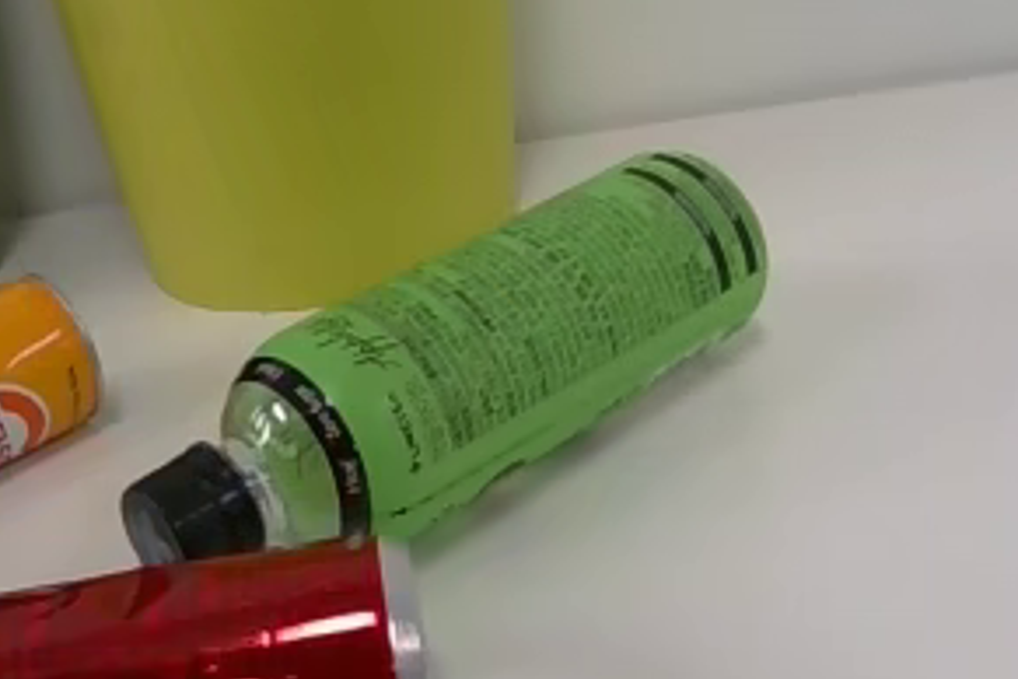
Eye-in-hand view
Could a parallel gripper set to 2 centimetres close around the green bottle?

no

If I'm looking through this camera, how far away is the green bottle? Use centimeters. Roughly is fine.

33 centimetres

